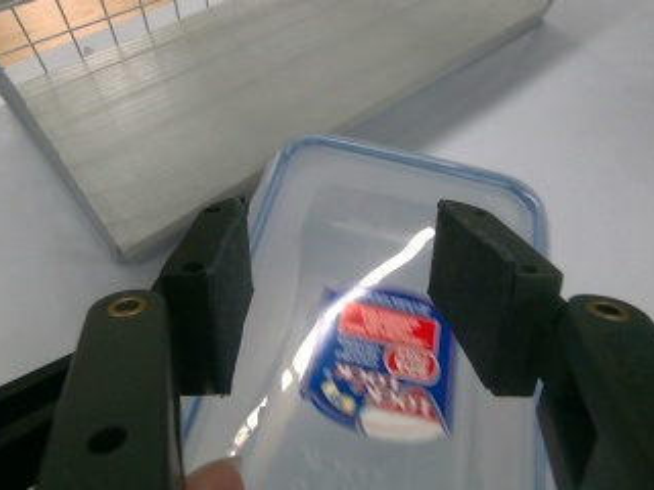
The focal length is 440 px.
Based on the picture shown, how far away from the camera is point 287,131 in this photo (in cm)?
28.8

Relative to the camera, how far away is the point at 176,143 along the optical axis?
276mm

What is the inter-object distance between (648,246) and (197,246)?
29.3 centimetres

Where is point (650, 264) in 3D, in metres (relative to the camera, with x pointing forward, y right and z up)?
(0.270, 0.194, -0.012)

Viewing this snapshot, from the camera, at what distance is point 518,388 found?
87 millimetres

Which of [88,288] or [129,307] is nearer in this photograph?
[129,307]

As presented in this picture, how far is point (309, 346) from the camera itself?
0.511 feet

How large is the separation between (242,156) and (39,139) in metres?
0.126

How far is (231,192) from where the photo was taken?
26.4 centimetres

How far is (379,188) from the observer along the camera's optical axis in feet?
0.641

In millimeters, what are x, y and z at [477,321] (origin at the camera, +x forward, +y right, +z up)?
(93, 31, -16)

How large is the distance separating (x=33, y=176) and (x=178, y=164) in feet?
0.295

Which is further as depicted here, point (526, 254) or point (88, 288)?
point (88, 288)

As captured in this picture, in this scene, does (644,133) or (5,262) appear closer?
(5,262)

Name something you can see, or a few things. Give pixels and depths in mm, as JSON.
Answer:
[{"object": "container", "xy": [391, 337], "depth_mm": 158}]

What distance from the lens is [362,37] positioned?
0.337 metres

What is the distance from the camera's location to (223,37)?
328mm
